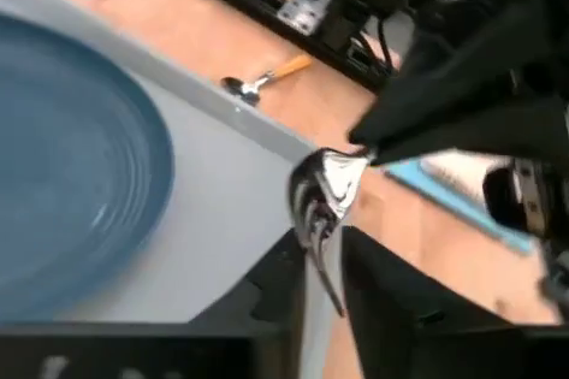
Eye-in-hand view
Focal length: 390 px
If a flash went off at the camera, which object would its light reach last, the spoon at (325, 177) or the orange handle at (301, 60)?
the orange handle
In pixel coordinates with the origin at the top-left and y increasing downward, which has the larger y value: the orange handle at (301, 60) or the spoon at (325, 177)?
the spoon
A curtain is raised over the photo from its bottom edge. Which of the spoon at (325, 177) or the orange handle at (301, 60) gets covered first?
the spoon
